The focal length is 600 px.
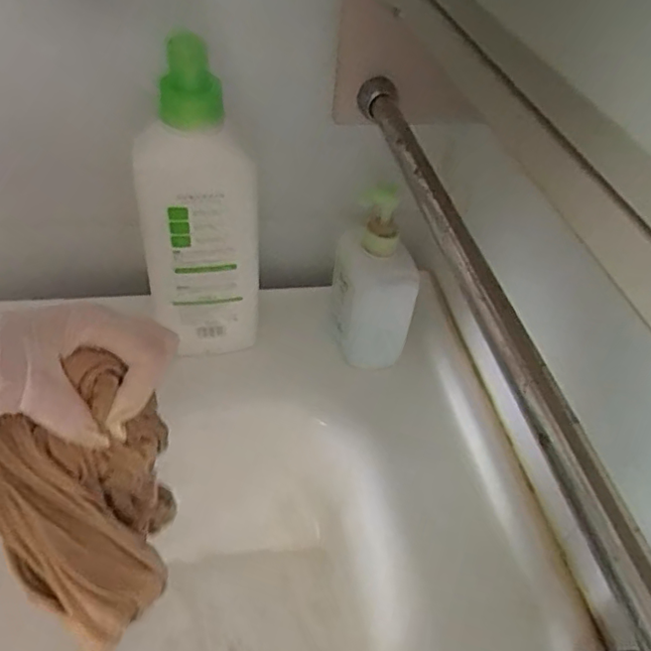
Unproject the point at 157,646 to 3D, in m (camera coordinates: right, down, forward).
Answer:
(-0.139, 0.264, 0.495)

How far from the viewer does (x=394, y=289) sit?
505 mm

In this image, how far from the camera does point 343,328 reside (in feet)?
1.87

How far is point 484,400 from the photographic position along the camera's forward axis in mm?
532

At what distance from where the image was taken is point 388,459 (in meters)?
0.55

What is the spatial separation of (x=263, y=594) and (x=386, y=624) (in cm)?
11.1

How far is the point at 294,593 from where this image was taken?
1.759 feet

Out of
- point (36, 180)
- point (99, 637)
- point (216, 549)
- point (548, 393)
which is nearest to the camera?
point (548, 393)

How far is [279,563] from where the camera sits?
0.55m

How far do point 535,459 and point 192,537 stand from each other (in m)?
0.32

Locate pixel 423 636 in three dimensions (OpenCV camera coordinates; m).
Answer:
(0.081, 0.258, 0.498)

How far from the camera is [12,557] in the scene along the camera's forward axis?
12.74 inches

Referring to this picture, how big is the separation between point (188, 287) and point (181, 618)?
0.28 m

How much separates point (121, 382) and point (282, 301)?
12.23 inches

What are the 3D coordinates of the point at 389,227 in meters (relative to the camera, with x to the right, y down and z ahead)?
(0.053, -0.081, 0.500)

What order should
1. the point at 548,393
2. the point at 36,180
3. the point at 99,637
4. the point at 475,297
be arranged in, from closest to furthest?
the point at 548,393
the point at 475,297
the point at 99,637
the point at 36,180

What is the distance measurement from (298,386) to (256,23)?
1.376 feet

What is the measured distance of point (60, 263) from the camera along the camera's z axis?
582 mm

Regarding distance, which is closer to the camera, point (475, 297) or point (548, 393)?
point (548, 393)

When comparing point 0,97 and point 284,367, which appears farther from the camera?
point 284,367

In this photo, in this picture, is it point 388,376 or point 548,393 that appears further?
point 388,376

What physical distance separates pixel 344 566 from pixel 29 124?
452 millimetres

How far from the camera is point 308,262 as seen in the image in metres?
0.69
